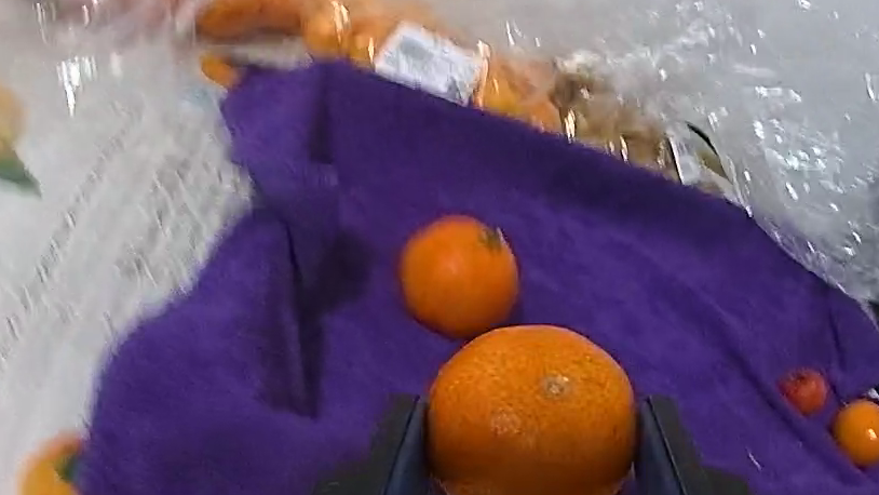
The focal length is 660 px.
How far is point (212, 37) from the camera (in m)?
0.329
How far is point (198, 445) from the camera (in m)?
0.134
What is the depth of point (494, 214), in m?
0.321
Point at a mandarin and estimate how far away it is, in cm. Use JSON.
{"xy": [532, 424], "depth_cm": 10.6}
